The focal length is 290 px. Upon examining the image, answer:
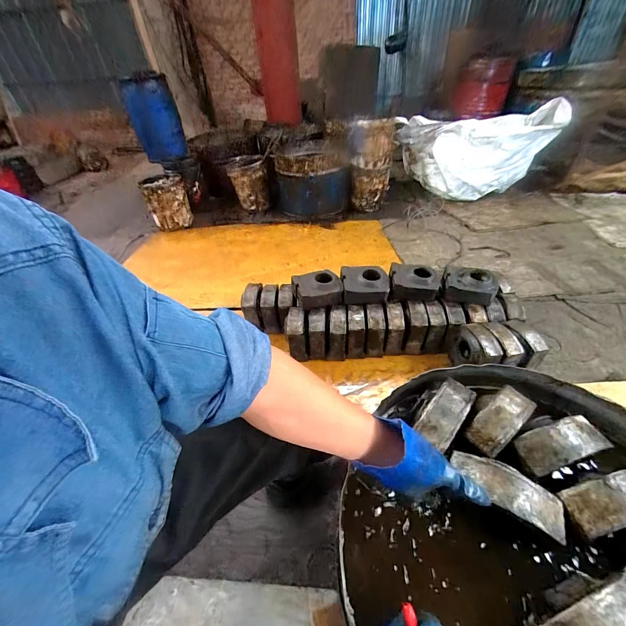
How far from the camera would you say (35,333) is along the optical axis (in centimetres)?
19.0

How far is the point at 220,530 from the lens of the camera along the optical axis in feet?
2.444

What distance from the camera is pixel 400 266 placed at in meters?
1.186

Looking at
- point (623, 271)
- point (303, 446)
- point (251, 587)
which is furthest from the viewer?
point (623, 271)

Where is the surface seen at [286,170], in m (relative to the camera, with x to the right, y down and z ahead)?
(-0.175, -0.948, 1.945)

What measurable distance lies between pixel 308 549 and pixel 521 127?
2.649 meters

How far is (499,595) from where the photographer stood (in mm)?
387

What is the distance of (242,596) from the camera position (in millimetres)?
630

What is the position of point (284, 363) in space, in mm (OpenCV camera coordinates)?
(-35, 63, 360)

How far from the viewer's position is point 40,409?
0.552 ft

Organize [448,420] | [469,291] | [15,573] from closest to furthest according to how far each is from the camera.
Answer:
1. [15,573]
2. [448,420]
3. [469,291]

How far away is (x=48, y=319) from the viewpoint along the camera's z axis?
19.5 cm

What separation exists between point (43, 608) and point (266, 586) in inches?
24.69

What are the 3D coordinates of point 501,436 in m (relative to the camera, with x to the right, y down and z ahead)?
(0.326, 0.214, 0.494)

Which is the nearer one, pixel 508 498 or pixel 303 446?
pixel 303 446

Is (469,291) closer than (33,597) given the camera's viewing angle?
No

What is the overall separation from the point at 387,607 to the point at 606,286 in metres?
1.882

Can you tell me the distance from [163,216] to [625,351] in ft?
9.311

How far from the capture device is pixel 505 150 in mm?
2003

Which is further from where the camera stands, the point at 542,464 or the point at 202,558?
the point at 202,558

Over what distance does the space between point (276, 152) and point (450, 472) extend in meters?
2.566

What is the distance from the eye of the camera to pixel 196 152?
2432mm

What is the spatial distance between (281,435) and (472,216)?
242.4cm
